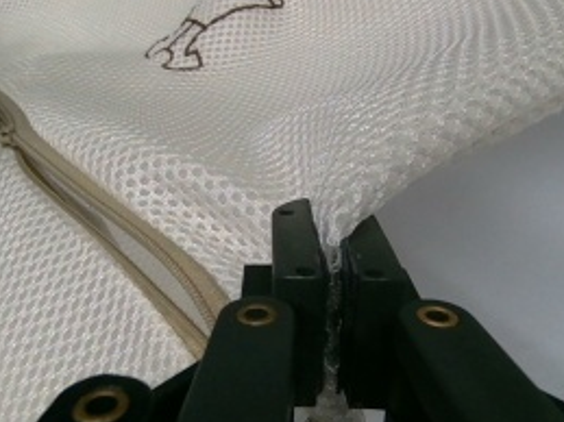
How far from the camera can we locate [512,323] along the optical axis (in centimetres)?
16.3

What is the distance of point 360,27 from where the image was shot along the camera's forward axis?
0.217m

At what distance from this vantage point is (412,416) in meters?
0.067

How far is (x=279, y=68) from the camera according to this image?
8.82 inches

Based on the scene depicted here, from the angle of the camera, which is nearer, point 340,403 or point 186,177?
point 340,403

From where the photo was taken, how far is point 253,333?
67 mm

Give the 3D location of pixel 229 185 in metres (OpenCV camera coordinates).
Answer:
(-0.014, -0.007, 0.126)

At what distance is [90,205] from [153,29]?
15.5 cm

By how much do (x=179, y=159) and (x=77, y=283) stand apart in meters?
0.044

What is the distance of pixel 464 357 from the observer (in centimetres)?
6.2

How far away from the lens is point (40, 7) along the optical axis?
297mm

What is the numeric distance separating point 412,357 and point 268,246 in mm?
52

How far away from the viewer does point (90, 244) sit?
13.3 centimetres

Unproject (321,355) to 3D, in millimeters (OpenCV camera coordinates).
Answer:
(7, 25, 80)

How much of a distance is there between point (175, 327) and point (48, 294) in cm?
4.3

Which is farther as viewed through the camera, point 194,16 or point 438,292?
point 194,16

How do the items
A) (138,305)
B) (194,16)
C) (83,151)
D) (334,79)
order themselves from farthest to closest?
(194,16), (334,79), (83,151), (138,305)

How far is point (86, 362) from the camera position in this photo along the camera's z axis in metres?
0.111

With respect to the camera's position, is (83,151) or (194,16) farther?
(194,16)

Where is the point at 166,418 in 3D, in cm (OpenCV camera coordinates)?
(-1.5, 2.7, 6.1)

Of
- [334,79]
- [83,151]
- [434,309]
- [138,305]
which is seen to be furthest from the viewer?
[334,79]

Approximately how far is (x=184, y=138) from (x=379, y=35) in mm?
103

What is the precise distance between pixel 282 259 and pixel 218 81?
0.161m
